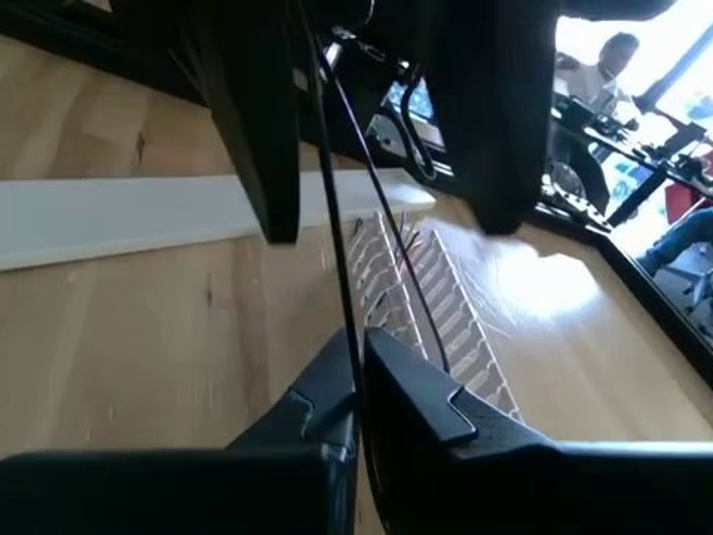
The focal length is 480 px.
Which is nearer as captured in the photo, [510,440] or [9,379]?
[510,440]

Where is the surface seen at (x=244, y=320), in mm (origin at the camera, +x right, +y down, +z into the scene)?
(-60, 28, 250)

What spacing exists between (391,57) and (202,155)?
17.5 centimetres

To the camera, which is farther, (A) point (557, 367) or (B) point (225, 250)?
(A) point (557, 367)

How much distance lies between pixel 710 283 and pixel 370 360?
3.685 meters

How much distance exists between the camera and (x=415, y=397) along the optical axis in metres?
0.071

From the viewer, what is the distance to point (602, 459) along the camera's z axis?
0.036 m

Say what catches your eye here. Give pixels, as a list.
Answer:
- cables [334, 211]

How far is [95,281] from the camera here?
0.221 m

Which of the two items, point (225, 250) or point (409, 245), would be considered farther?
point (409, 245)

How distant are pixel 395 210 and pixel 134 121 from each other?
0.220 meters

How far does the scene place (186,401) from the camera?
0.201 m

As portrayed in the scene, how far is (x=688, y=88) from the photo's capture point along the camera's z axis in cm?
316.8

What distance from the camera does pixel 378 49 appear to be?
15.55 inches

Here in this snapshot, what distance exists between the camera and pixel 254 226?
0.301m

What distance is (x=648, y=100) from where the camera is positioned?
3.234 m

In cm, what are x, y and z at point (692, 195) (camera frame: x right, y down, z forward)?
(197.8, -42.6, 297.4)

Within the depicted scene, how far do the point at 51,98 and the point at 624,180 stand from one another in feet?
10.117
